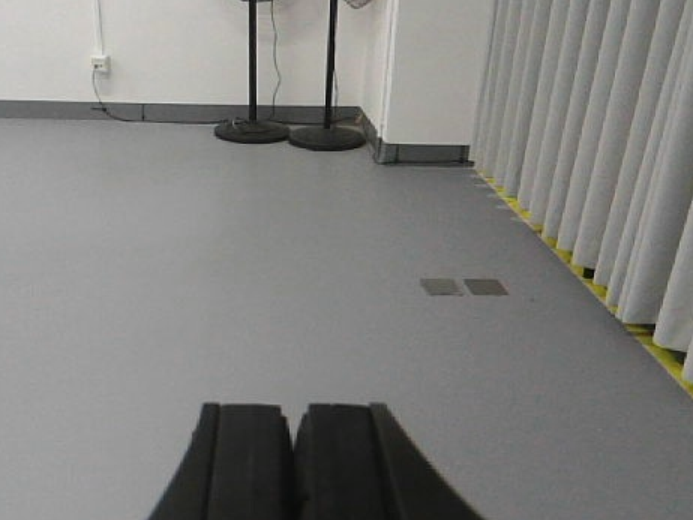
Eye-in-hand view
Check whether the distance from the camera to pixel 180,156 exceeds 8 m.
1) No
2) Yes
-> 1)
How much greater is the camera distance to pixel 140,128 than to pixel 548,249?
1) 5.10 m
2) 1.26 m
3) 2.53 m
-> 2)
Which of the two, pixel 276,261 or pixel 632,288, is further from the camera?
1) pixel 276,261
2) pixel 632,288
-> 1)
